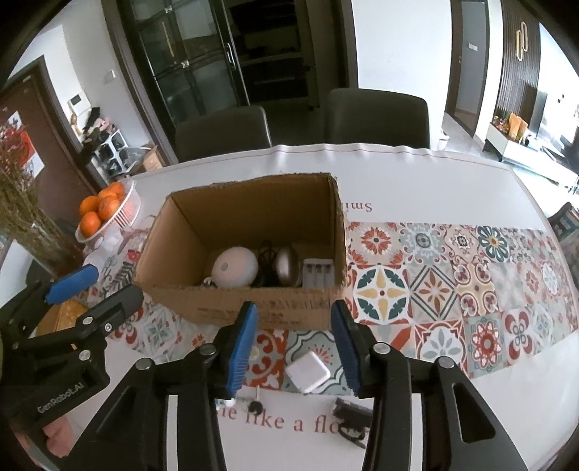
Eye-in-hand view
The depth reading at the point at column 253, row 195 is 0.282 m.
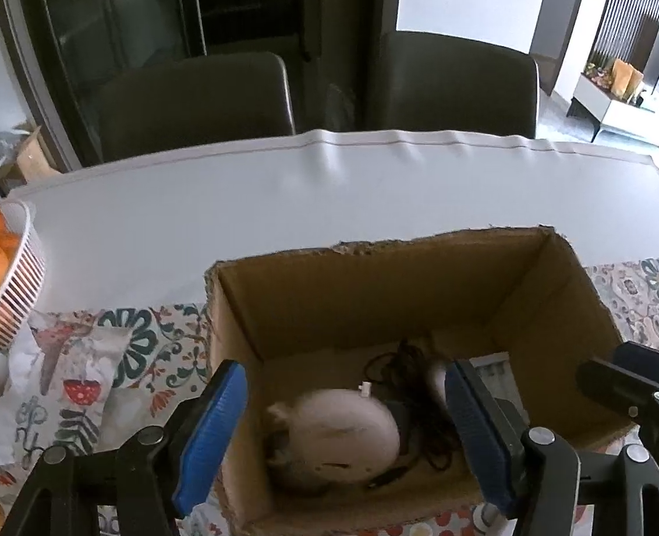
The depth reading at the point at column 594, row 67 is 1.743 m.
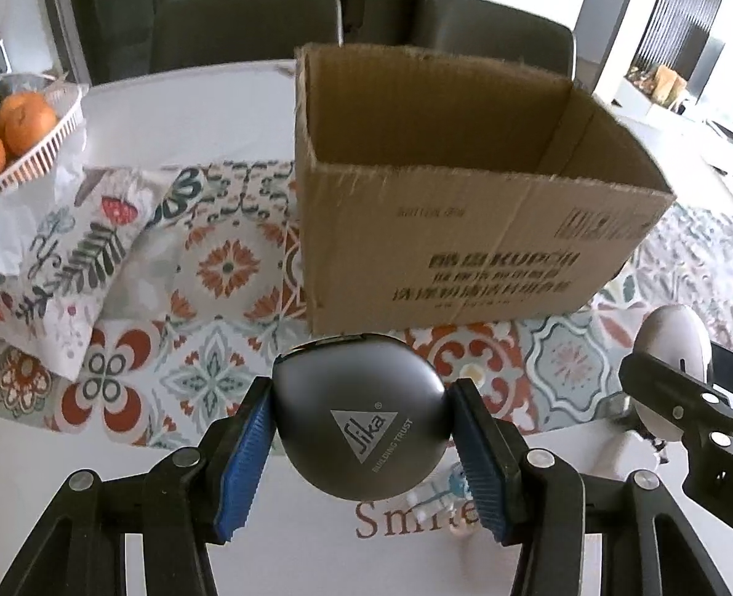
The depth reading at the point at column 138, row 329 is 0.258 m.
